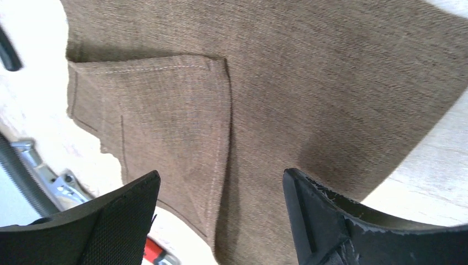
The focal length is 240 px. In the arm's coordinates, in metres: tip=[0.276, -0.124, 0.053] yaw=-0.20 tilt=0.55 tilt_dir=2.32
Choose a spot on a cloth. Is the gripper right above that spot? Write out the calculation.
Cloth: pixel (250, 88)
Where the gripper would land: (249, 145)
Gap right in the picture ≈ -0.001 m
Gap up in the picture ≈ 0.044 m
Picture right, in the arm's axes = (cos(yaw), sin(yaw)) = (cos(-0.20), sin(-0.20)) = (0.980, -0.199)
Picture up, in the arm's axes = (-sin(yaw), cos(yaw)) = (0.199, 0.980)
Move = gap right × picture right + gap up × picture up = -0.001 × (0.980, -0.199) + 0.044 × (0.199, 0.980) = (0.008, 0.043) m
Target = tip + move = (0.276, -0.124) + (0.008, 0.043) = (0.284, -0.081) m
Length of the move = √(0.008² + 0.043²) = 0.044 m
Lined up (within 0.02 m)? 0.044 ≥ 0.02, so no
